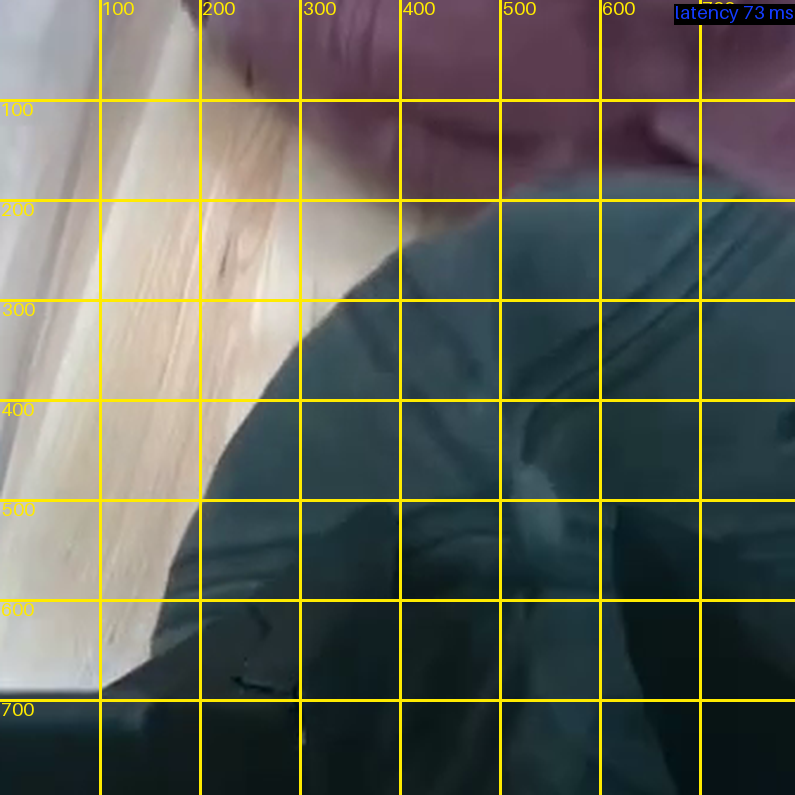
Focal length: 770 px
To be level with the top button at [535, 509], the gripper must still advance 0.7cm.
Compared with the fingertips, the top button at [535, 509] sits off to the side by 0.4cm to the right.
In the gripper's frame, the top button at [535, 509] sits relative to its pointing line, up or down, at 0.2cm up.
